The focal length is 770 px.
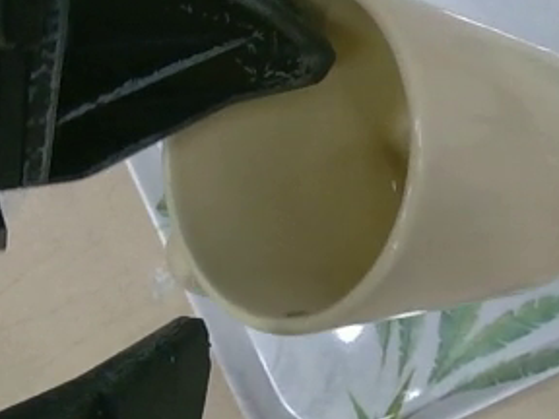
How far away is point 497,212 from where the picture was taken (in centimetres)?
16.8

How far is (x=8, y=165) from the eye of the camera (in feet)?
0.498

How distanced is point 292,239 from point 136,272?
21.0cm

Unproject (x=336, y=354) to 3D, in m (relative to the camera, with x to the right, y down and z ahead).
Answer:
(0.026, 0.065, 0.343)

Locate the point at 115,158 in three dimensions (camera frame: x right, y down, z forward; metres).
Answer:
(-0.035, -0.011, 0.177)

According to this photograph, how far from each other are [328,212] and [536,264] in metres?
0.059

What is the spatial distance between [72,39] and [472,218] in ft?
0.280

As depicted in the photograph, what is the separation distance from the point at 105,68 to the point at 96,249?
0.268m

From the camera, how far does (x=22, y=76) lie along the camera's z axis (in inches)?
5.16

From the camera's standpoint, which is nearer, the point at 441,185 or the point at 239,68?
the point at 441,185

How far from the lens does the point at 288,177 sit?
210 mm

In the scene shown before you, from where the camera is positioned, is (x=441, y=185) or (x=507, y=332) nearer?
(x=441, y=185)

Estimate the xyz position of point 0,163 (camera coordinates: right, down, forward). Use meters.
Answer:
(-0.050, -0.008, 0.150)

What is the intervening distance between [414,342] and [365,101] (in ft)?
0.488

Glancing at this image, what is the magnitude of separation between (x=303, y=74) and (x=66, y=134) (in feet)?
0.186

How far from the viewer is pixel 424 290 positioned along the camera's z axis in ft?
0.532

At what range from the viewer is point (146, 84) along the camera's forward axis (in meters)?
0.166

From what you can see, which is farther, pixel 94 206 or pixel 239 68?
pixel 94 206

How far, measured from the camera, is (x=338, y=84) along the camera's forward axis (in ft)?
0.669

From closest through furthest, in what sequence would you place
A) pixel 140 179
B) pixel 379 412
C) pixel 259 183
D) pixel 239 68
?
1. pixel 239 68
2. pixel 259 183
3. pixel 379 412
4. pixel 140 179

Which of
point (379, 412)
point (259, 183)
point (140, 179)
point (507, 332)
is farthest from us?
point (140, 179)

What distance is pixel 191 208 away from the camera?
0.196 metres

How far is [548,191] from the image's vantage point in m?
0.186
